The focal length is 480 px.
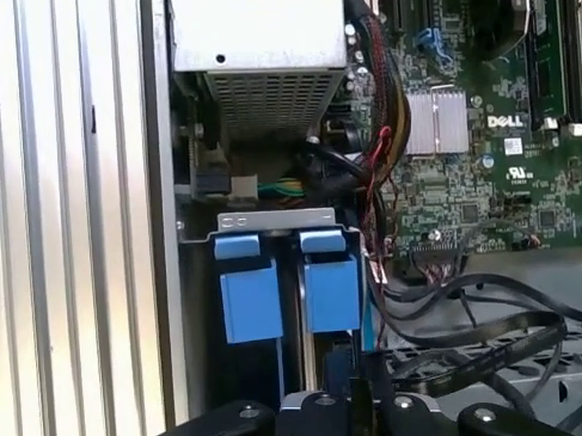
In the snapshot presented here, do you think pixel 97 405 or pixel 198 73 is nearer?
pixel 198 73

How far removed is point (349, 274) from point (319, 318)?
2.0 centimetres

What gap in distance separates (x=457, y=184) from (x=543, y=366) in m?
0.128

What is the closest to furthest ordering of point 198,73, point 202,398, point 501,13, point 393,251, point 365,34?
1. point 198,73
2. point 202,398
3. point 365,34
4. point 501,13
5. point 393,251

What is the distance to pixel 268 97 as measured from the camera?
0.671 ft

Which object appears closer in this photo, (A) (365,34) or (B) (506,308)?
(A) (365,34)

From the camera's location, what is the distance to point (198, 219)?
0.627 feet

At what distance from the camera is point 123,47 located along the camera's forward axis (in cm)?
32.9

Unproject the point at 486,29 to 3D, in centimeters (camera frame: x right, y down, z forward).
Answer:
(12.2, -11.8, 28.9)

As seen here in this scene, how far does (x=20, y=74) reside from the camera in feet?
1.054

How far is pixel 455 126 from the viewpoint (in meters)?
0.314

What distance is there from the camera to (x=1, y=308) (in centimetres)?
31.4

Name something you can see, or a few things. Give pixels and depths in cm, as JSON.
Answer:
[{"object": "disk", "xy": [330, 294], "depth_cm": 17.7}, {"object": "perforated metal cage", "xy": [257, 18], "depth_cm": 16.9}]

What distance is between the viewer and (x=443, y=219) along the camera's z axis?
320 mm

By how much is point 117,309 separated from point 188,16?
21.9 centimetres

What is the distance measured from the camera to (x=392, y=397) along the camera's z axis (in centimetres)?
11.4

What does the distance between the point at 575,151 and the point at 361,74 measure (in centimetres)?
16.5

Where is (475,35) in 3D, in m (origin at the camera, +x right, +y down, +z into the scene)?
(0.123, -0.122, 0.311)
